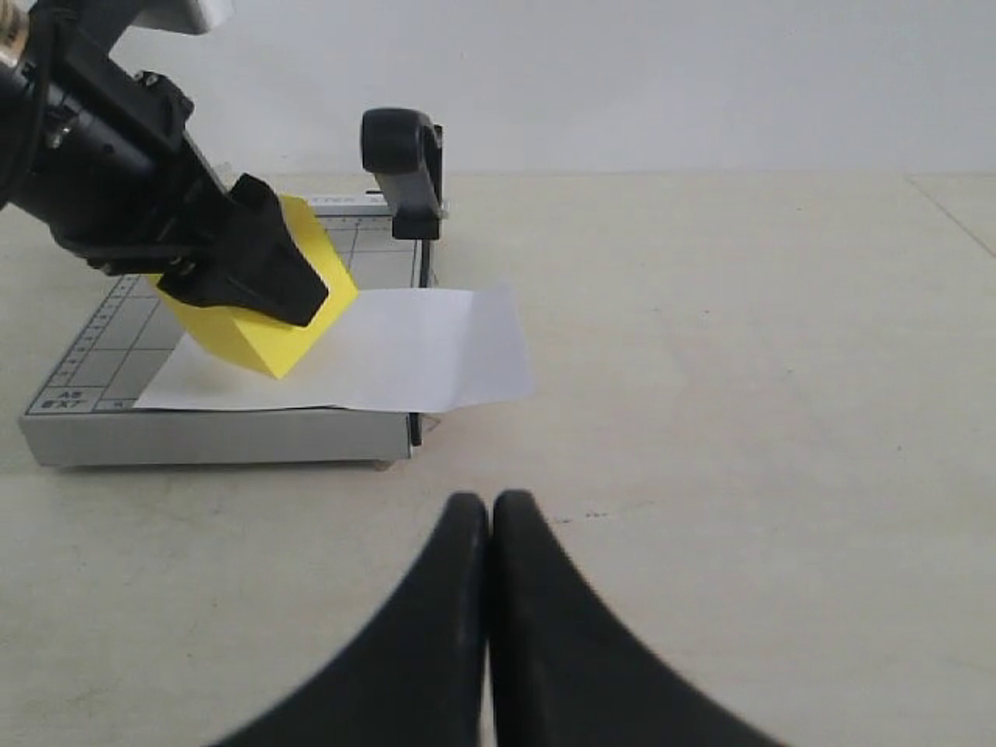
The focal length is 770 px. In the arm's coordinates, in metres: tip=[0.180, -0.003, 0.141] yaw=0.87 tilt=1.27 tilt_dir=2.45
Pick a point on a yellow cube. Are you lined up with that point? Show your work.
Yellow cube: at (259, 335)
Going straight down, the gripper lands: below the image
Gap right in the image ≈ -0.104 m
Gap up in the image ≈ 0.201 m
Image right, in the arm's axes = (cos(yaw), sin(yaw)) = (cos(0.87), sin(0.87)) = (0.645, 0.764)
Image up, in the arm's axes = (-sin(yaw), cos(yaw)) = (-0.764, 0.645)
Move = gap right × image right + gap up × image up = -0.104 × (0.645, 0.764) + 0.201 × (-0.764, 0.645) = (-0.221, 0.050) m
Goal = tip + move = (0.180, -0.003) + (-0.221, 0.050) = (-0.041, 0.047) m
Distance to move = √((-0.221)² + 0.050²) = 0.227 m
Lined up (within 0.02 m)? 0.227 ≥ 0.02, so no
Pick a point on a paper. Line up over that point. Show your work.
Paper: at (444, 350)
Going straight down, the gripper lands: below the image
Gap right in the image ≈ -0.025 m
Gap up in the image ≈ 0.238 m
Image right, in the arm's axes = (cos(yaw), sin(yaw)) = (cos(0.87), sin(0.87)) = (0.645, 0.764)
Image up, in the arm's axes = (-sin(yaw), cos(yaw)) = (-0.764, 0.645)
Move = gap right × image right + gap up × image up = -0.025 × (0.645, 0.764) + 0.238 × (-0.764, 0.645) = (-0.198, 0.134) m
Goal = tip + move = (0.180, -0.003) + (-0.198, 0.134) = (-0.018, 0.131) m
Distance to move = √((-0.198)² + 0.134²) = 0.239 m
Lined up before the move (within 0.02 m)? 0.239 ≥ 0.02, so no
